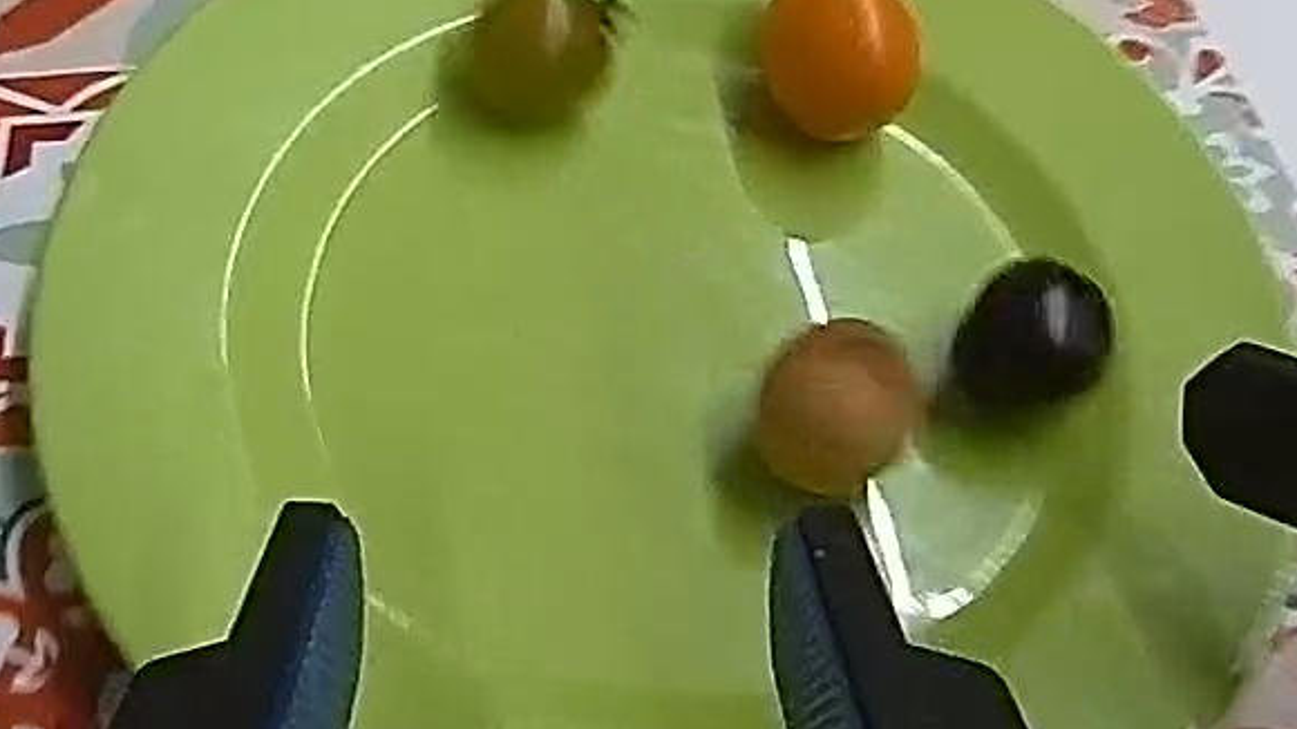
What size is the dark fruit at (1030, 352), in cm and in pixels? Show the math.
Real span: about 2.5 cm
Endpoints: (1030, 260), (1030, 408)
Span in the image = 408 - 260 = 148 px
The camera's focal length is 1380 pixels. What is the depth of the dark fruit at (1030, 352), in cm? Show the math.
Distance from the camera = focal length * real span / span in the image = 1380 * 2.5 / 148 = 23.3 cm
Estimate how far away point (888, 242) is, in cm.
25.2
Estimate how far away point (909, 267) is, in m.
0.249
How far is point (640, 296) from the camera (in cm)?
24.1
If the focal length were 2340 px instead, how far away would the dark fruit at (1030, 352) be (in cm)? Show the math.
Distance from the camera = focal length * real span / span in the image = 2340 * 2.5 / 148 = 39.5 cm
